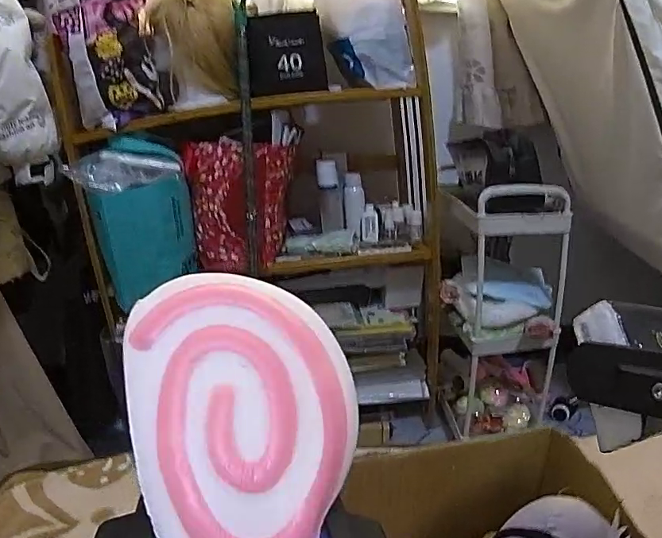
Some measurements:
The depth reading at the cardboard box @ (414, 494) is 0.270 m.
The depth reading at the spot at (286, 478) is 0.089 m.
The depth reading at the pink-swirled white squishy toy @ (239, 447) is 0.089 m.
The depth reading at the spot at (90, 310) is 0.965 m.
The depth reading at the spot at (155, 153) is 0.837 m.
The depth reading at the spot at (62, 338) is 0.955 m.
